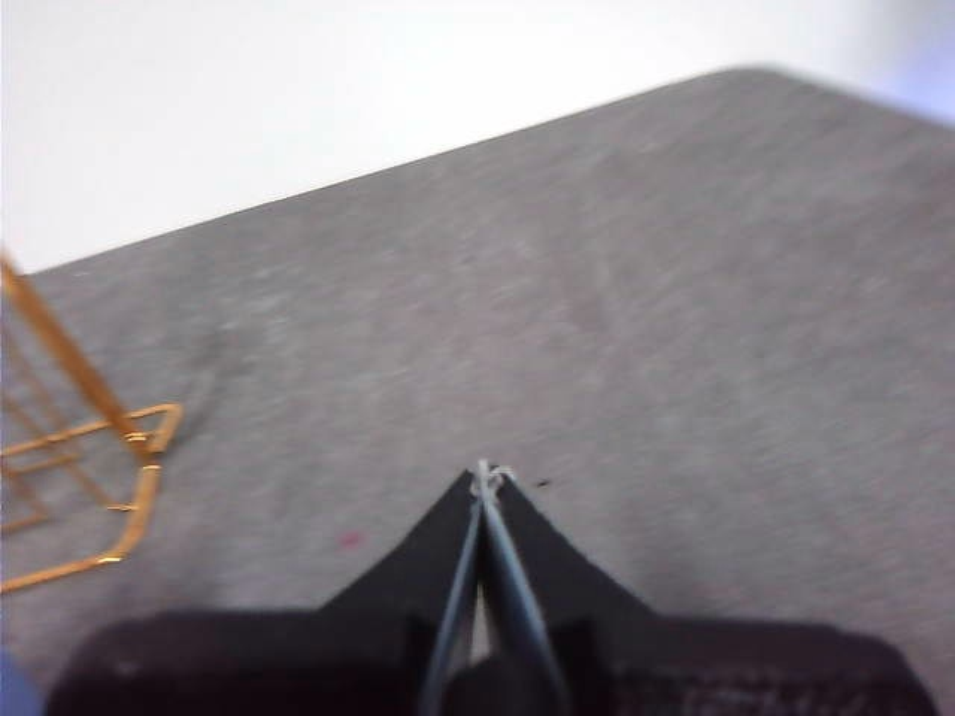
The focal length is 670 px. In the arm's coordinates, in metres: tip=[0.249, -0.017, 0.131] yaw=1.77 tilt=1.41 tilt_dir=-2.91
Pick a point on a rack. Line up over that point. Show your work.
Rack: at (82, 448)
Where the gripper would land: below the image
Error right in the image ≈ -0.278 m
Error up in the image ≈ 0.225 m
Image right, in the arm's axes = (cos(yaw), sin(yaw)) = (cos(1.77), sin(1.77)) = (-0.198, 0.980)
Image up, in the arm's axes = (-sin(yaw), cos(yaw)) = (-0.980, -0.198)
Move = error right * image right + error up * image up = -0.278 * (-0.198, 0.980) + 0.225 * (-0.980, -0.198) = (-0.165, -0.317) m
Target = tip + move = (0.249, -0.017) + (-0.165, -0.317) = (0.084, -0.334) m
Length of the move = sqrt((-0.165)^2 + (-0.317)^2) = 0.357 m
Lined up before the move (within 0.02 m)? 0.357 >= 0.02, so no
